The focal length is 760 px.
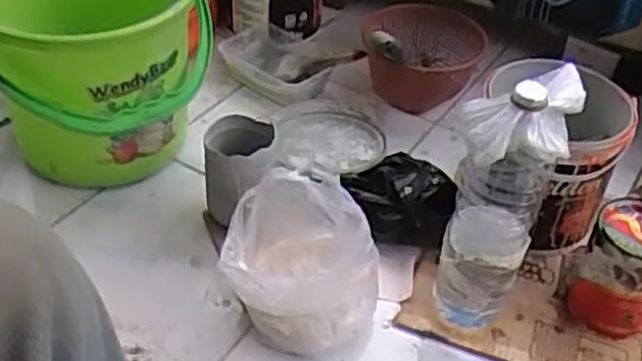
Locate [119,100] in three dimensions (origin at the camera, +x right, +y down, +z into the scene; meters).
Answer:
(-0.252, -0.101, 0.956)

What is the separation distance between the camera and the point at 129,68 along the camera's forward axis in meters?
0.93

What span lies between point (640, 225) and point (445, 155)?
0.40 meters

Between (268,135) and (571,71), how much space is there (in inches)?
15.16

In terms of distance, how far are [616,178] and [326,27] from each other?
0.72 metres

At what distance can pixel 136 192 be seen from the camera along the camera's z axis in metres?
1.06

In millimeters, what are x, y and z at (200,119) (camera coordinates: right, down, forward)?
(-190, -96, 1198)

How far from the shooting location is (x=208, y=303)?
89.9 cm

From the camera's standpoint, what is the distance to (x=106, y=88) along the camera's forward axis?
93.7 cm

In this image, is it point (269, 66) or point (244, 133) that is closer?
point (244, 133)

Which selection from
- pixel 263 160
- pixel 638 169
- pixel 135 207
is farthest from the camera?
pixel 638 169

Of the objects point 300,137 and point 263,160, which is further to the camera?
point 300,137

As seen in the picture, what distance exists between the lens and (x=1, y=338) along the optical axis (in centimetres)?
30.9

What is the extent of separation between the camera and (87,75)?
911 millimetres

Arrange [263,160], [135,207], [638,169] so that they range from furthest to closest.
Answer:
[638,169], [135,207], [263,160]

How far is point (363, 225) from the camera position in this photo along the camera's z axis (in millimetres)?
795

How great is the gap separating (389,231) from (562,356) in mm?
252

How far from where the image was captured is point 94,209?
103.8 centimetres

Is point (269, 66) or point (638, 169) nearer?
point (638, 169)

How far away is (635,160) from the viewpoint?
1.16 meters

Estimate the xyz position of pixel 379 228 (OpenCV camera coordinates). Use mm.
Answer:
(74, 62, 960)

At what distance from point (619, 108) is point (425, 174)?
299mm
